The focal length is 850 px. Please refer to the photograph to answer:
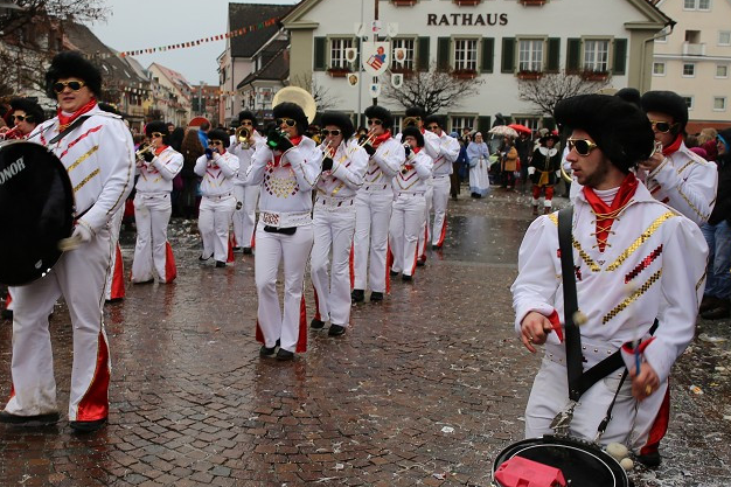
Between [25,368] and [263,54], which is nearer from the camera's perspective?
[25,368]

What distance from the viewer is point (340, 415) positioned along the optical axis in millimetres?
6157

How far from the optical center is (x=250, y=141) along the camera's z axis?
1376 centimetres

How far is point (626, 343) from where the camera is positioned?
3.59 metres

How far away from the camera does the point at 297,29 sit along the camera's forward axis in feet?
139

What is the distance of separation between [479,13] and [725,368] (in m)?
36.5

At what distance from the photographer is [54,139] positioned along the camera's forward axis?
548cm

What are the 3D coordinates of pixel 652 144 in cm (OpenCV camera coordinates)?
(119, -41, 373)

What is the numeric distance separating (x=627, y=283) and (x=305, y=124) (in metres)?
4.89

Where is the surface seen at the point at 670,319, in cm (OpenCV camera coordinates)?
(123, 31, 359)

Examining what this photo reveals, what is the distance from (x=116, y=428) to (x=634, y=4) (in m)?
41.4

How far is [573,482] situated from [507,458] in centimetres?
28

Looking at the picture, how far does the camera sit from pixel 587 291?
12.1ft

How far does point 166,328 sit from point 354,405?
2.97m

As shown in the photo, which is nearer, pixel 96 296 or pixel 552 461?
pixel 552 461

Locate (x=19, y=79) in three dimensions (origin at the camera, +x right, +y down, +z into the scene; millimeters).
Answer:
(-13377, -6348, 31851)

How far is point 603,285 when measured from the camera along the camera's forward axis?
3657mm

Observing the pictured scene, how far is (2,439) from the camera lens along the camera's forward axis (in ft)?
17.0

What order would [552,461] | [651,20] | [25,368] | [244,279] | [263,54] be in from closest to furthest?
[552,461] < [25,368] < [244,279] < [651,20] < [263,54]

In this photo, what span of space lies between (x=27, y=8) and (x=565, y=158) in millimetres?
27460

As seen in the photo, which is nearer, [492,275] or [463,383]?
[463,383]

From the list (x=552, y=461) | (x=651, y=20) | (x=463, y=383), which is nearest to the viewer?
(x=552, y=461)

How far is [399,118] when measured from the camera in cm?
4119
